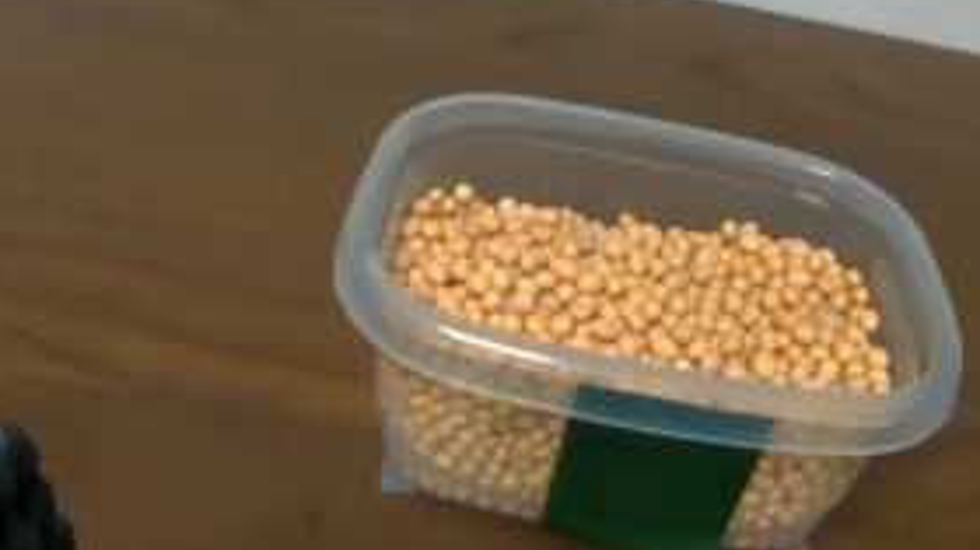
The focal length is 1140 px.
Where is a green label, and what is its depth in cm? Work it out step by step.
Position in the image: (649, 485)
Edges: (560, 449), (735, 499)
Apparent span = √((735 - 560)² + (499 - 449)²) = 182 px
Physical span ≈ 4.4 cm
Distance from the camera = focal length × physical span / apparent span = 1140 × 4.4 / 182 = 27.6 cm
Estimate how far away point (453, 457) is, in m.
0.28
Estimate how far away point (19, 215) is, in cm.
36.6
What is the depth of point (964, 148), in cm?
53.8
